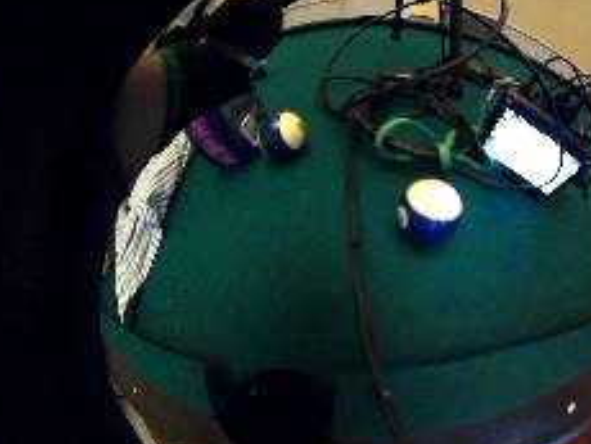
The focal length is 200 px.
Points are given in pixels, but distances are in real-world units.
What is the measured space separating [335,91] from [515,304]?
0.431 metres

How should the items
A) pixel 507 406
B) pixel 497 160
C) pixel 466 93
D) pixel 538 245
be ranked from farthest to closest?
pixel 466 93 → pixel 497 160 → pixel 538 245 → pixel 507 406

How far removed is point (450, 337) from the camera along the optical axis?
0.115m

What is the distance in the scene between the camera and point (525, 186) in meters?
0.119

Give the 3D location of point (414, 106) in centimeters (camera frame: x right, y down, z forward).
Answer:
(17.0, -20.2, 25.8)

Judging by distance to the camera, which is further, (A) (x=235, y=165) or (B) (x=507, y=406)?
(A) (x=235, y=165)

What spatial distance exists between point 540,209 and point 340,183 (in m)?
0.279

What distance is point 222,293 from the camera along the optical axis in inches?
8.82

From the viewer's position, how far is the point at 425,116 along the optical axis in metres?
0.241

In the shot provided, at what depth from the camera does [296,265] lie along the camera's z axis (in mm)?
201

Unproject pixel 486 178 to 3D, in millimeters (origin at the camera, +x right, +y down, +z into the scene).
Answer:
(226, -70, 163)

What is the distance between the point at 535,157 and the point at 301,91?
1.330 feet

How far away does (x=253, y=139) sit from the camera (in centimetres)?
27.3

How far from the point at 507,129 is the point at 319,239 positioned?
0.819 feet

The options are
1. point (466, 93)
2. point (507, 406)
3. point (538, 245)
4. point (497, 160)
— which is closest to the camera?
point (507, 406)

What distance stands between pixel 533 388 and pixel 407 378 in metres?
0.123

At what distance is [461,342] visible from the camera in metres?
0.109

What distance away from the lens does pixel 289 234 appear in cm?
22.0

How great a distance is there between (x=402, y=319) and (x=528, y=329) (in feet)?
0.488

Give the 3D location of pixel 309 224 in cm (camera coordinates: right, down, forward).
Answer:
(1.5, 0.3, 21.6)

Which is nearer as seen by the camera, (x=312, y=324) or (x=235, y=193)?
(x=312, y=324)

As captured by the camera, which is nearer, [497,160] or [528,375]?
[528,375]

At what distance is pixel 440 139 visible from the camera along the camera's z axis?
215mm
